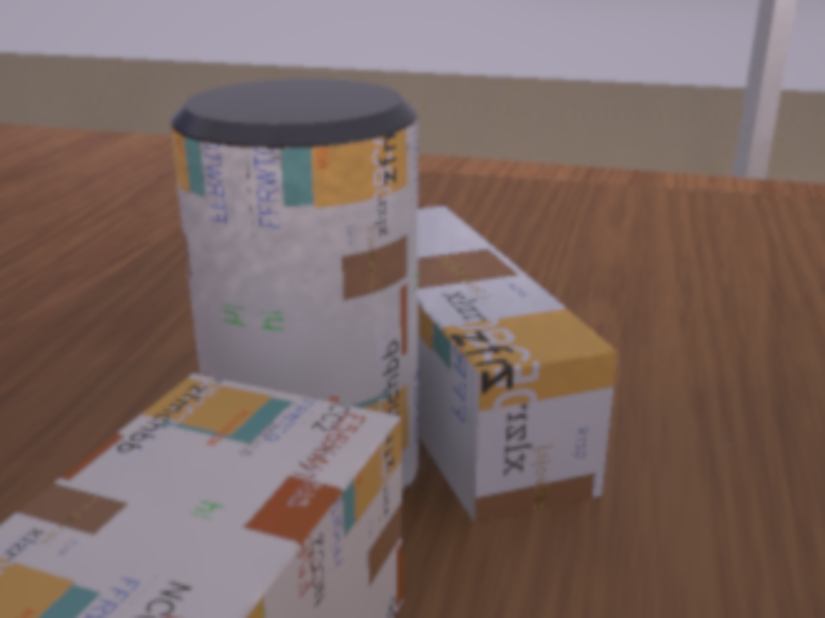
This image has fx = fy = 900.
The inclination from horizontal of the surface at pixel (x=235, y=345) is 90°.
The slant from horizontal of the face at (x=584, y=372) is 90°.
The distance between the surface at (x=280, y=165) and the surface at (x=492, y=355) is 83 mm.
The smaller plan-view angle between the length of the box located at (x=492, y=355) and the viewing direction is 19°.
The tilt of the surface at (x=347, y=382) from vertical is 0°.
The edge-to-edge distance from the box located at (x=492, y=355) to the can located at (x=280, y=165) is 6 mm.
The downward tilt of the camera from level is 25°.
